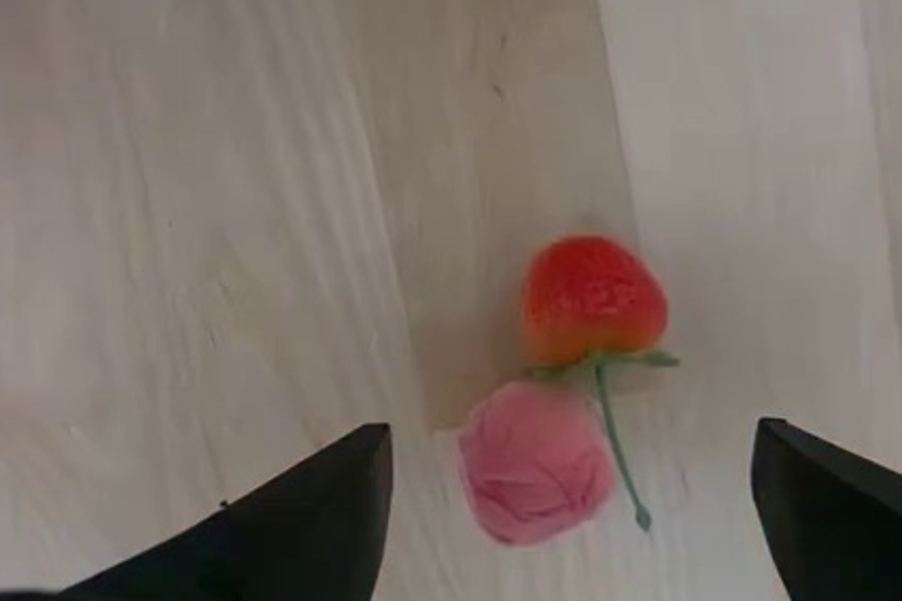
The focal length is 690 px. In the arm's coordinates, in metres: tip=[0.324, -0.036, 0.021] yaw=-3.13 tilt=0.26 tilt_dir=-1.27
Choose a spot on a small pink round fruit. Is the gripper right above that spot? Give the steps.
Small pink round fruit: pixel (531, 442)
Spot straight below the gripper: (569, 431)
Gap right in the image: about -0.006 m
Gap up in the image: about -0.002 m
Image right, in the arm's axes = (cos(yaw), sin(yaw)) = (cos(-3.13), sin(-3.13)) = (-1.000, -0.012)
Image up, in the arm's axes = (-sin(yaw), cos(yaw)) = (0.012, -1.000)
Move = gap right * image right + gap up * image up = -0.006 * (-1.000, -0.012) + (-0.002) * (0.012, -1.000) = (0.006, 0.002) m
Target = tip + move = (0.324, -0.036) + (0.006, 0.002) = (0.330, -0.034) m
Distance to move = sqrt(0.006^2 + 0.002^2) = 0.006 m
Lined up (within 0.02 m)? 0.006 < 0.02, so yes
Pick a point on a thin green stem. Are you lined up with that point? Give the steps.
Thin green stem: pixel (601, 385)
Spot straight below the gripper: (569, 431)
Gap right in the image: about 0.007 m
Gap up in the image: about 0.006 m
Image right, in the arm's axes = (cos(yaw), sin(yaw)) = (cos(-3.13), sin(-3.13)) = (-1.000, -0.012)
Image up, in the arm's axes = (-sin(yaw), cos(yaw)) = (0.012, -1.000)
Move = gap right * image right + gap up * image up = 0.007 * (-1.000, -0.012) + 0.006 * (0.012, -1.000) = (-0.007, -0.006) m
Target = tip + move = (0.324, -0.036) + (-0.007, -0.006) = (0.317, -0.042) m
Distance to move = sqrt((-0.007)^2 + (-0.006)^2) = 0.009 m
Lined up (within 0.02 m)? 0.009 < 0.02, so yes
